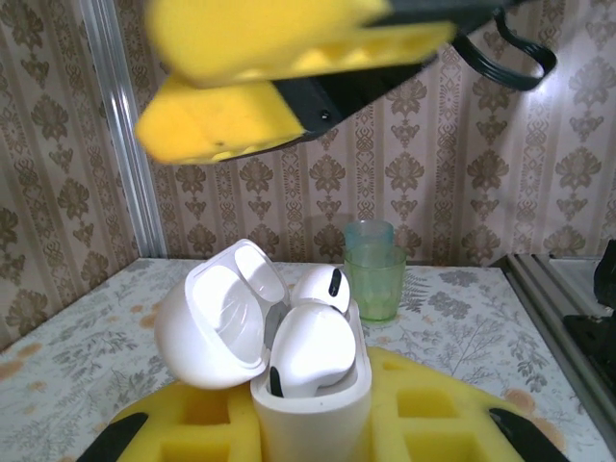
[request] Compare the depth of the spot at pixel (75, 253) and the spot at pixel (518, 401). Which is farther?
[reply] spot at pixel (75, 253)
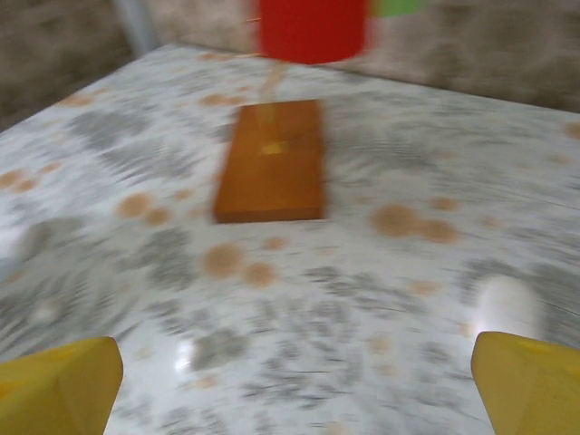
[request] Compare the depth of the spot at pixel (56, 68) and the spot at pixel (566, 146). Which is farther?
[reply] spot at pixel (56, 68)
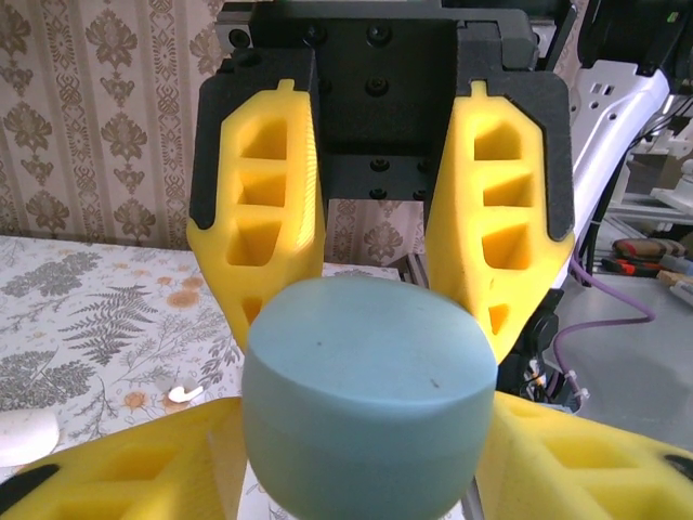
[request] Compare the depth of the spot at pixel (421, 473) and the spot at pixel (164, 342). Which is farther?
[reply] spot at pixel (164, 342)
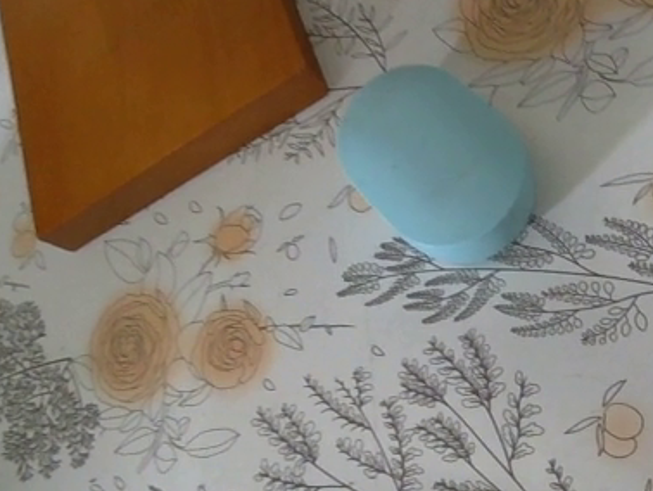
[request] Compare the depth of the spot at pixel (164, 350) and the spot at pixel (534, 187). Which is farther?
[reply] spot at pixel (164, 350)
